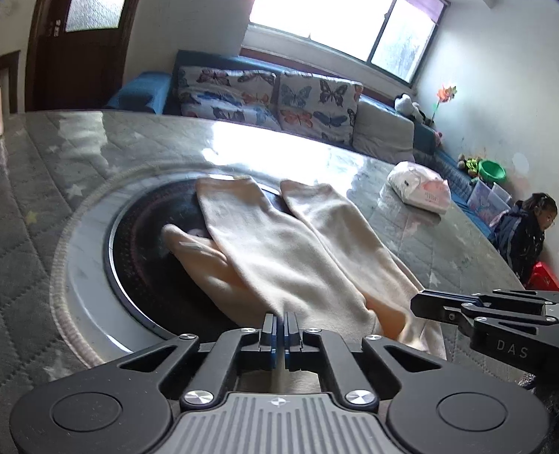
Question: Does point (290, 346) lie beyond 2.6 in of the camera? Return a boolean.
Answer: True

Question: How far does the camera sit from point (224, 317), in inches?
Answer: 7.4 in

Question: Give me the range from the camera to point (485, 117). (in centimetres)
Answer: 184.1 cm

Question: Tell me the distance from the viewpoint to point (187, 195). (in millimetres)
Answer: 294 mm

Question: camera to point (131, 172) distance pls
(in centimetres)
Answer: 29.4 cm

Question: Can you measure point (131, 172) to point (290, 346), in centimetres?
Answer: 28.8 cm

